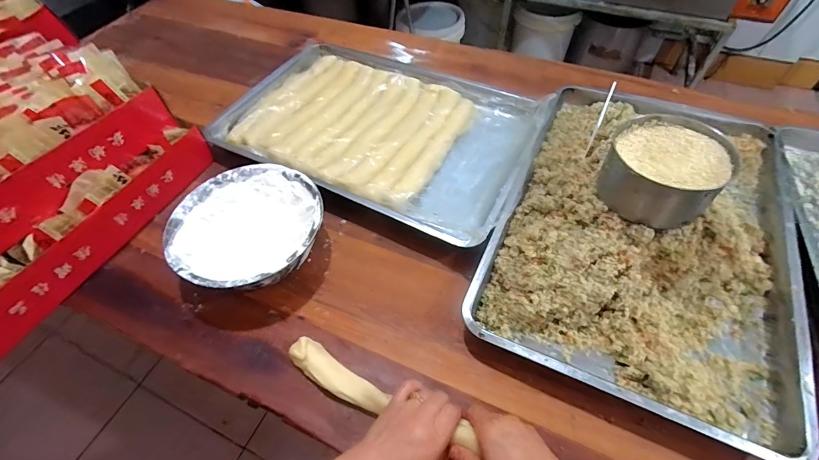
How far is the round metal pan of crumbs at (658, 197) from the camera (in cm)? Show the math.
Endpoints: (599, 171), (737, 171)
True size ≈ 18.2 cm
Size in pixels = 737 − 599 = 138 px
Focal length ≈ 380 px
Distance from the camera = focal length × true size ÷ size in pixels = 380 × 18.2 ÷ 138 = 50.1 cm
